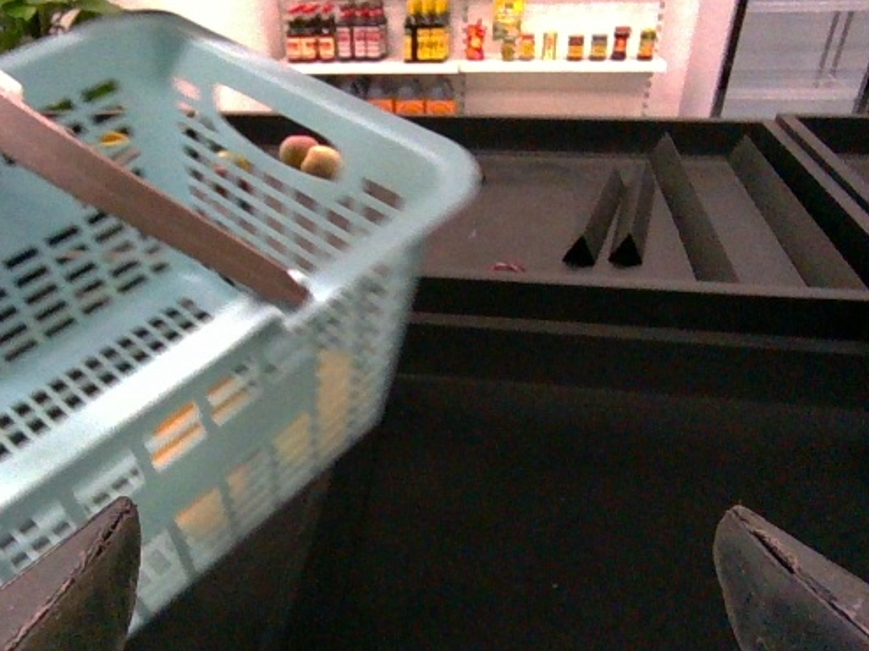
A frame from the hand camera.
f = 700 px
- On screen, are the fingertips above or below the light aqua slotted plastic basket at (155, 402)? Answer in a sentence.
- In the image, the fingertips are below the light aqua slotted plastic basket at (155, 402).
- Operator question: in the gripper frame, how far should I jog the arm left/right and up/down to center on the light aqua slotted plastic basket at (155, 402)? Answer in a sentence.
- The sideways and vertical offset from the gripper's axis to the light aqua slotted plastic basket at (155, 402) is 8.2 cm left and 6.0 cm down.
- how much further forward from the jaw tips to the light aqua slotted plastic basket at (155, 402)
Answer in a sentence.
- The remaining forward travel before the fingers are even with the light aqua slotted plastic basket is 12.7 cm.
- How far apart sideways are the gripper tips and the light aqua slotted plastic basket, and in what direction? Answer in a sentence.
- The left/right displacement of the light aqua slotted plastic basket relative to the tool tip is 8.2 cm left.
